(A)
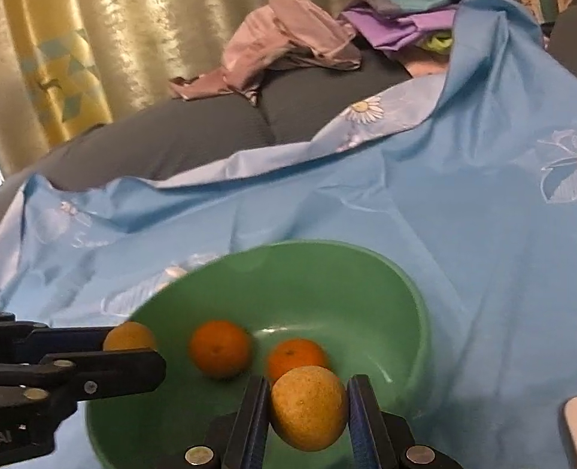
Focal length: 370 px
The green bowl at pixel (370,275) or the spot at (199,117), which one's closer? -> green bowl at pixel (370,275)
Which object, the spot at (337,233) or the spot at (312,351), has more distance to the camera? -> spot at (337,233)
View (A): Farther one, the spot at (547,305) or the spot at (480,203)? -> spot at (480,203)
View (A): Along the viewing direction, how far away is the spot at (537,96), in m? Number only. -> 0.476
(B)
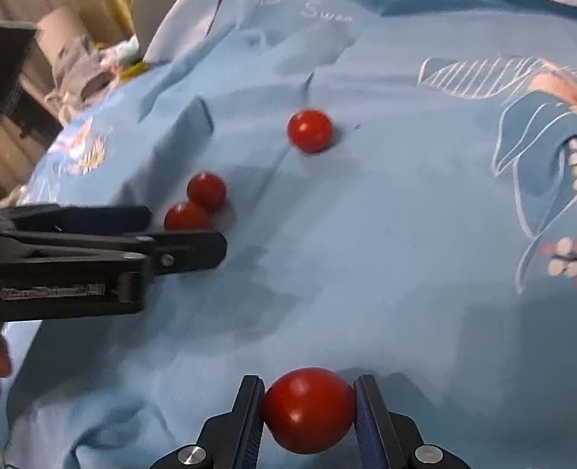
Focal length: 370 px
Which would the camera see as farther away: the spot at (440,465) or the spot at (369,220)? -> spot at (369,220)
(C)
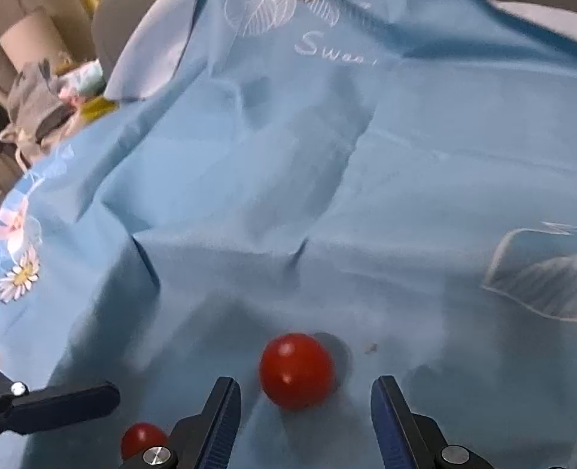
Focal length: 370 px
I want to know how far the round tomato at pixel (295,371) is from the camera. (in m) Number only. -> 0.134
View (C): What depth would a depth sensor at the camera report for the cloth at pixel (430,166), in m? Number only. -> 0.206
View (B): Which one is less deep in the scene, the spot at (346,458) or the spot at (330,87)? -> spot at (346,458)
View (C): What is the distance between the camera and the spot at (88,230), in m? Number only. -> 0.265
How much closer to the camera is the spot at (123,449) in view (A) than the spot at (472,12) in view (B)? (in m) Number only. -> 0.207
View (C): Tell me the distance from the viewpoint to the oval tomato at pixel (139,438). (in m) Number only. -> 0.133
